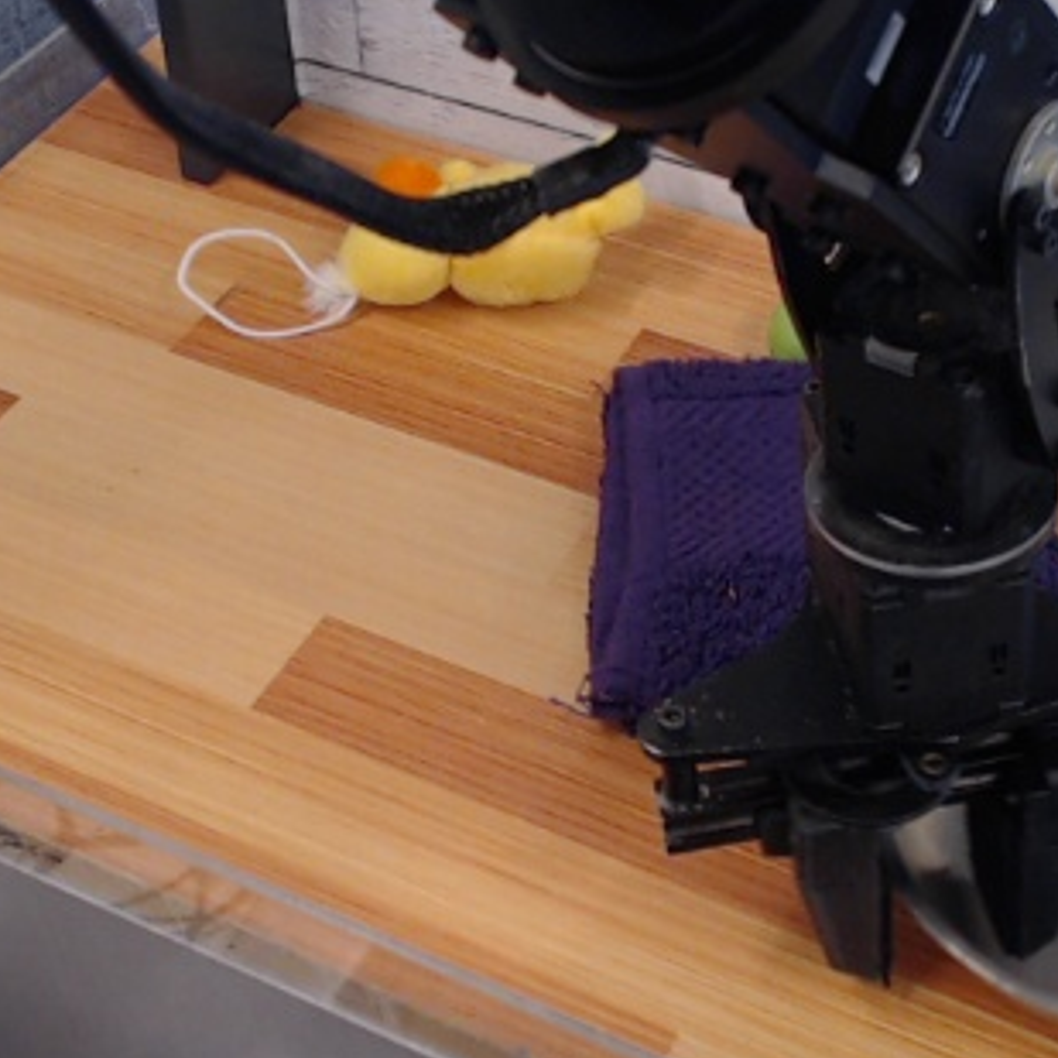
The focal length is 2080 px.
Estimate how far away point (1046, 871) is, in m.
0.37
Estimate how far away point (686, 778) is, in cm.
36.2
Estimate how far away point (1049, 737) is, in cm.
36.2
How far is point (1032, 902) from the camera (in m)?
0.38
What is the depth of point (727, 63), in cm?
20.9
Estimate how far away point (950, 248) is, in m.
0.26
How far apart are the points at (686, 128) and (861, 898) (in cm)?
17.1
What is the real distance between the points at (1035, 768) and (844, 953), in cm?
5.2
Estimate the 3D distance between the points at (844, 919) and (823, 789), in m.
0.03
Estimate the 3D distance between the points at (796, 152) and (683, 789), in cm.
15.2
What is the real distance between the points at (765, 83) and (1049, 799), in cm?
18.4
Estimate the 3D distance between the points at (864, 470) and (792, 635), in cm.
5.9
